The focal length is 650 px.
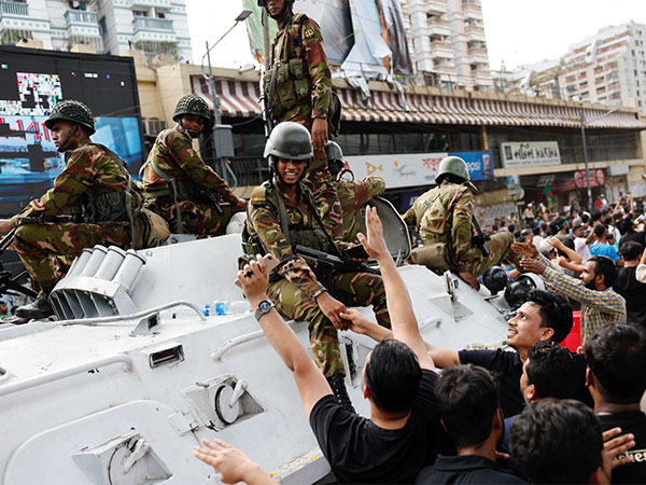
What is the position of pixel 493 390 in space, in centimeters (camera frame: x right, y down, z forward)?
(52, 45, 200)

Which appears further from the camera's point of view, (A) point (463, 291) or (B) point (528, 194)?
(B) point (528, 194)

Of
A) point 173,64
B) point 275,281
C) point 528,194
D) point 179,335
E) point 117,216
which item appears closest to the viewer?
point 179,335

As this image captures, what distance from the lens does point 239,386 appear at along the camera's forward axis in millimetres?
2934

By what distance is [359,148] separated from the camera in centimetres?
2338

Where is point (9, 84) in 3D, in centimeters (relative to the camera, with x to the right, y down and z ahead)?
(-630, -317, 1306)

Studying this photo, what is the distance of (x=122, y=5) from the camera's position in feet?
135

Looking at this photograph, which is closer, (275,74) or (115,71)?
(275,74)

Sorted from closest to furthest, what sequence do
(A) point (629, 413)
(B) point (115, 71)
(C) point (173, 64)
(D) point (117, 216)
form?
(A) point (629, 413)
(D) point (117, 216)
(B) point (115, 71)
(C) point (173, 64)

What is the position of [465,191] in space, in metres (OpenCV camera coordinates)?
(1.36, -0.49, 6.19)

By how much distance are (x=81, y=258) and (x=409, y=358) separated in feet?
8.82

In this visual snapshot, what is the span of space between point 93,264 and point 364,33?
1841 cm

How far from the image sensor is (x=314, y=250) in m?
3.80

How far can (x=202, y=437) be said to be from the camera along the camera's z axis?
8.90 ft

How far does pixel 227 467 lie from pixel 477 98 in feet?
93.5

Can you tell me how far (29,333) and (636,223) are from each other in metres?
11.4

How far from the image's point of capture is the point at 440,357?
3.09m

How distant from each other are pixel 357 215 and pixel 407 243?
47 cm

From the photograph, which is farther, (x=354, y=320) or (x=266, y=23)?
(x=266, y=23)

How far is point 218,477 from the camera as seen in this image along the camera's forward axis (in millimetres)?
2598

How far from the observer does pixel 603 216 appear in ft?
43.0

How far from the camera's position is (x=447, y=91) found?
26.4 meters

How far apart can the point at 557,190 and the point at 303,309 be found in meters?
35.0
